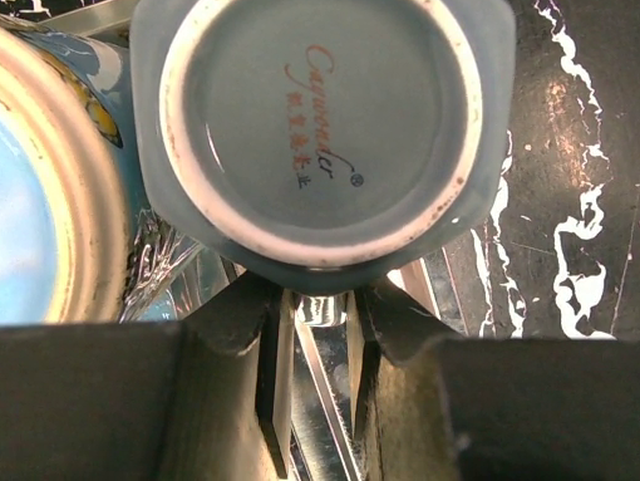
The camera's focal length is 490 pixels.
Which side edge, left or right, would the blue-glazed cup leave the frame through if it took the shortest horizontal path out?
left
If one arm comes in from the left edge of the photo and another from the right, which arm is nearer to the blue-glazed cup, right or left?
left
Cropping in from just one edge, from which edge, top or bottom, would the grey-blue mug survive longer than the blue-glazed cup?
bottom
